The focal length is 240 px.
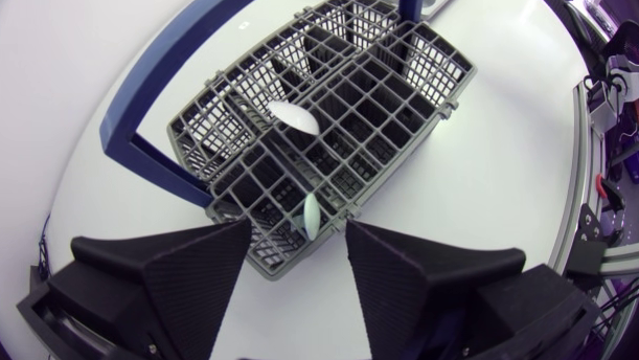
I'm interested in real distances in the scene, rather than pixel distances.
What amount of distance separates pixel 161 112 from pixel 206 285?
36.4 centimetres

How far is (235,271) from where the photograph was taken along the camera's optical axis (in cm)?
9.4

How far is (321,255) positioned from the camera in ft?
0.792

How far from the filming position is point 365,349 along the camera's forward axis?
21.1 cm

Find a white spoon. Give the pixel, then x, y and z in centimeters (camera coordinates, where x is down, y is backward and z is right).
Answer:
(296, 116), at (-3.1, -11.4, -1.1)

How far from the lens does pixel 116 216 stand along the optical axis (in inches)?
11.18

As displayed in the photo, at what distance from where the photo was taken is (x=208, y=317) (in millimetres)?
68

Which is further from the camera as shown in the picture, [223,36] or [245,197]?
[223,36]

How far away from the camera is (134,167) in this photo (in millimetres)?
75

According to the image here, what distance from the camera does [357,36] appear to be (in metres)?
0.163

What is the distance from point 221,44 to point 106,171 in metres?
0.321

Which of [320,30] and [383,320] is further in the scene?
[320,30]

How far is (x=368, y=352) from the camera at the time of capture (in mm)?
209

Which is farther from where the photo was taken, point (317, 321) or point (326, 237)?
point (317, 321)

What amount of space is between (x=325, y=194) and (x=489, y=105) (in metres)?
0.283

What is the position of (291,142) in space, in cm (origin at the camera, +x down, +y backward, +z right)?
(-2.3, -14.4, -1.7)

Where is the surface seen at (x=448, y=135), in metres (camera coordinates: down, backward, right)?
(-0.051, -0.255, 0.157)

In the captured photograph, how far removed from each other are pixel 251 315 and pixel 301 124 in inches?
9.04
